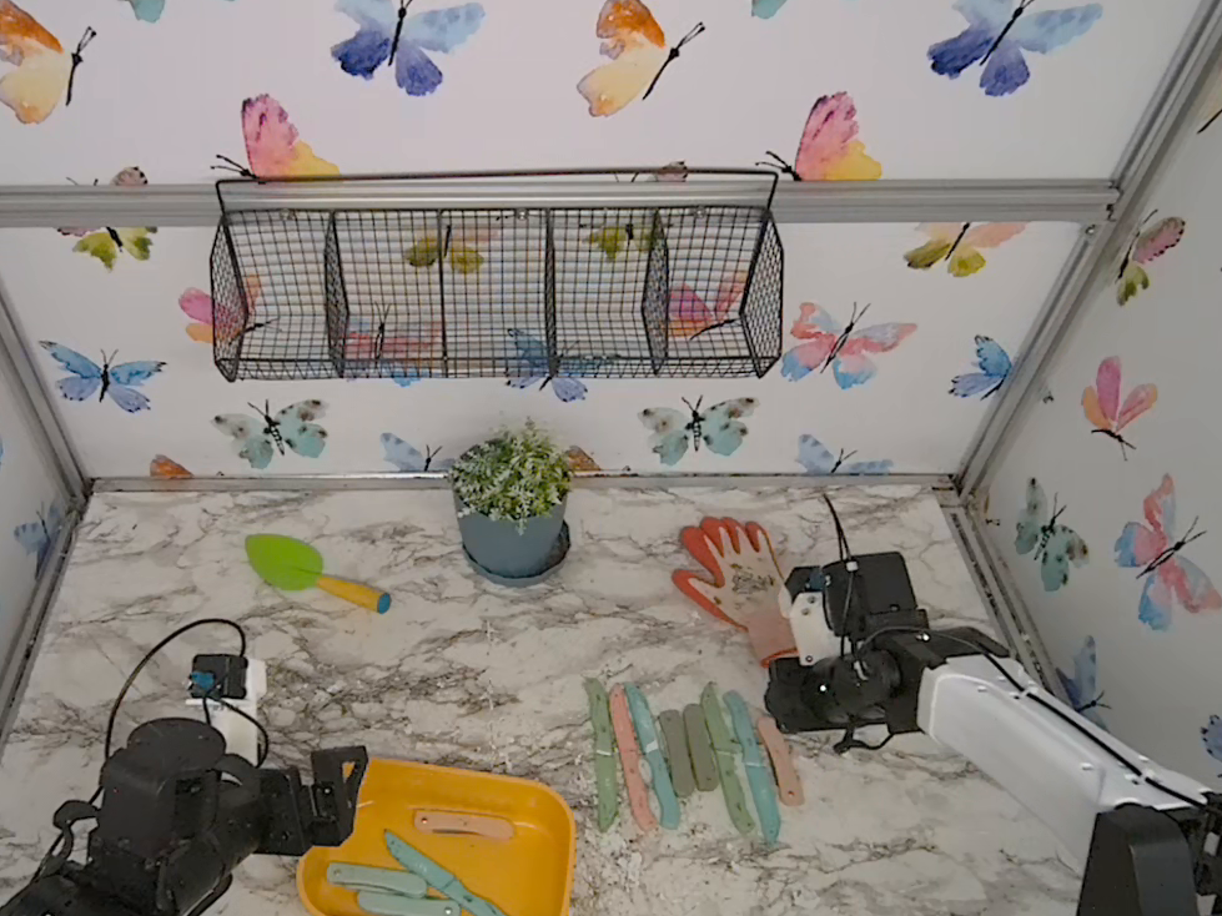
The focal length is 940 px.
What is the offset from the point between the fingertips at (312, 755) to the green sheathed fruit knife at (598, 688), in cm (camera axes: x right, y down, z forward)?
26.6, -2.0, 28.1
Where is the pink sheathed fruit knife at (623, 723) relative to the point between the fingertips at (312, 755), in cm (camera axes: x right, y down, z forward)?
28.8, 1.3, 24.6
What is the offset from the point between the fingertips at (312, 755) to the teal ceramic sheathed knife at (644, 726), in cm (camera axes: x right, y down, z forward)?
31.1, 1.7, 24.6
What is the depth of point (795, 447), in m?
1.246
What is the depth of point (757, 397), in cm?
119.7
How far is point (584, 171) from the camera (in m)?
0.915
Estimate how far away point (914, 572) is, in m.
1.147
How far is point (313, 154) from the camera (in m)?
0.946
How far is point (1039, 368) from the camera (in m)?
1.101
